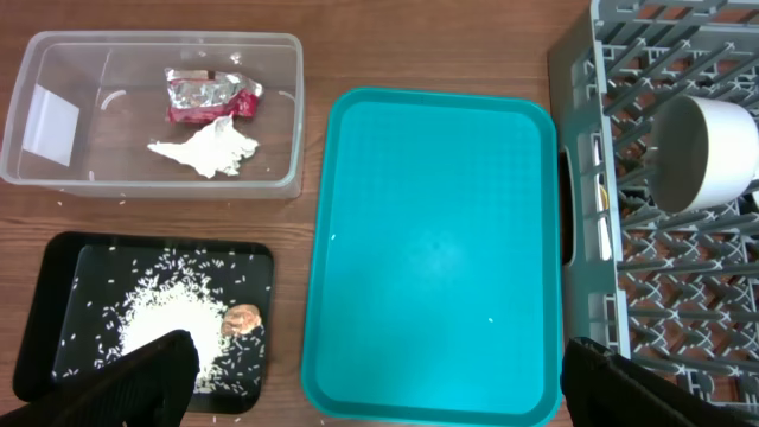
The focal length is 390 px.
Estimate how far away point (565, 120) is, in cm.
49.7
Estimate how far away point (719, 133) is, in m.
0.33
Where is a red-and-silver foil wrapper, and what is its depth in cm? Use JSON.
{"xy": [209, 94], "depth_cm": 47.7}
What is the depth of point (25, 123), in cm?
42.9
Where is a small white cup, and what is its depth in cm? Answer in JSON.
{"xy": [705, 135], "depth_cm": 33.5}
